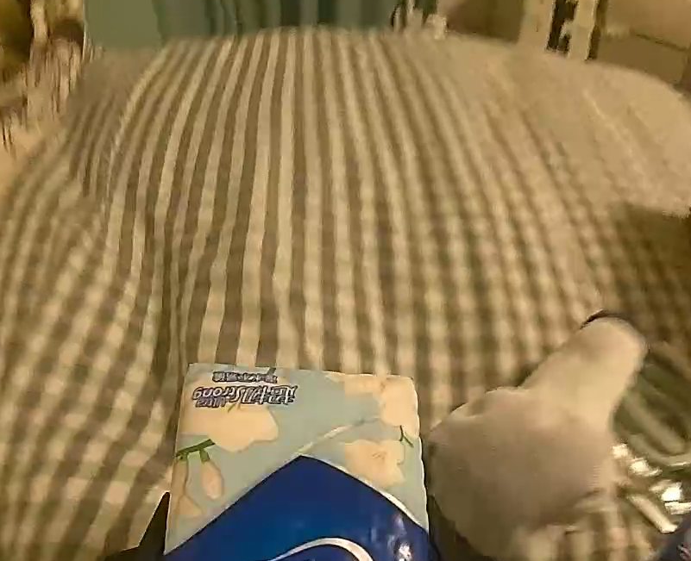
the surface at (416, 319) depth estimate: 298 millimetres
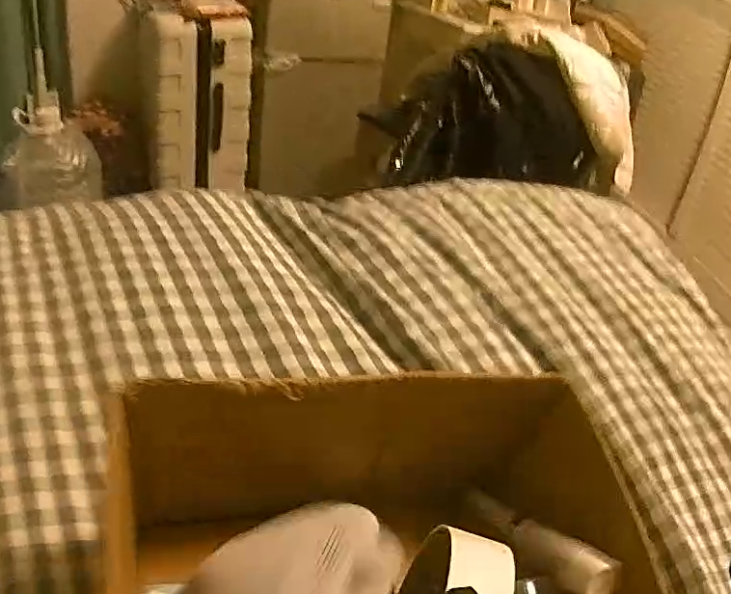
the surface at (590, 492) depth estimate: 259 millimetres
